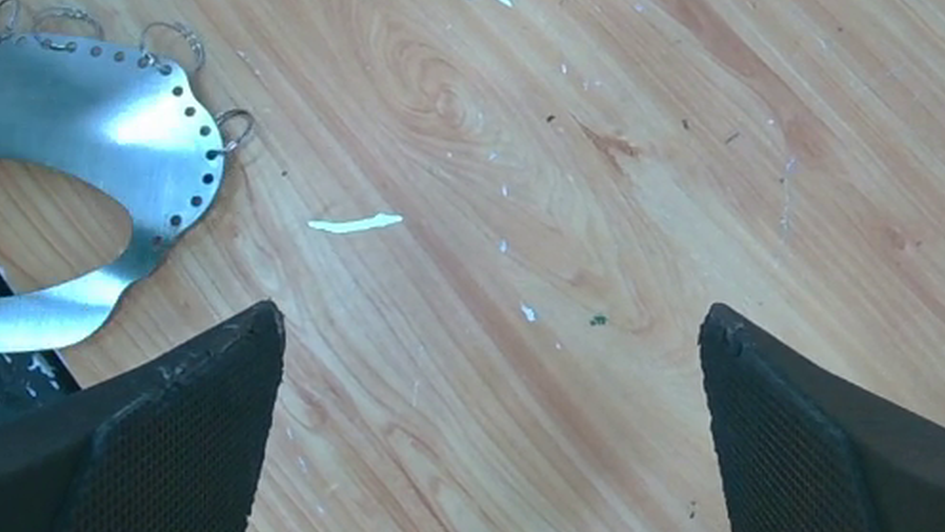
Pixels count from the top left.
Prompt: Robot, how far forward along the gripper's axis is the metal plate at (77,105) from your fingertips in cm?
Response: 15.0 cm

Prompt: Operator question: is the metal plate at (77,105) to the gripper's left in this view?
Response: yes

